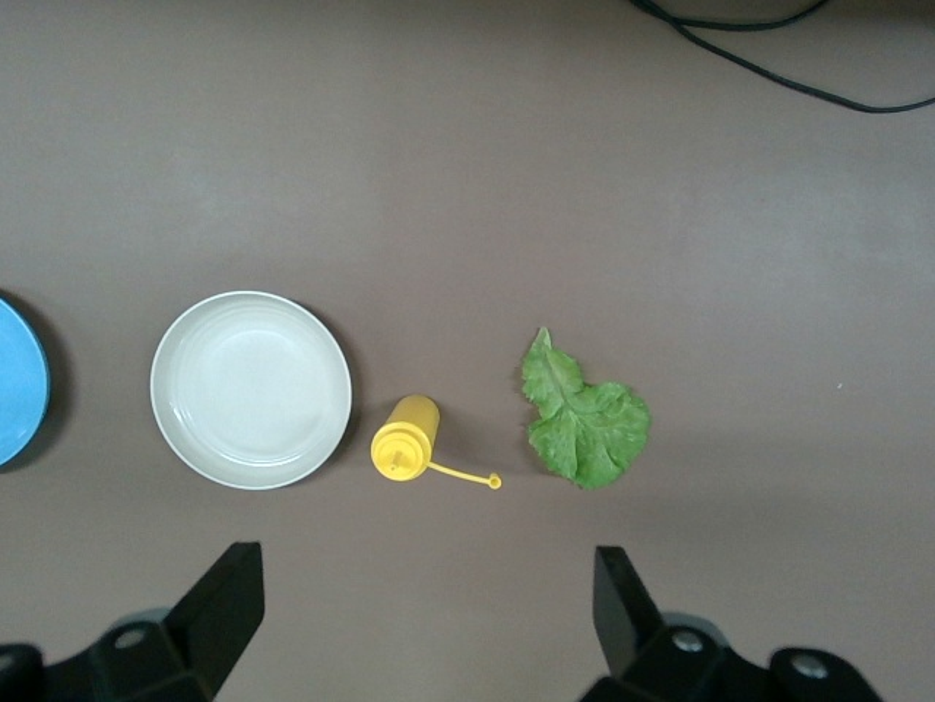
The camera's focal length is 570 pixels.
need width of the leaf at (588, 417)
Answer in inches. 3.5 in
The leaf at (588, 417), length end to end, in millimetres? 142 mm
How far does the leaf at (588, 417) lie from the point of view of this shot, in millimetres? 565 mm
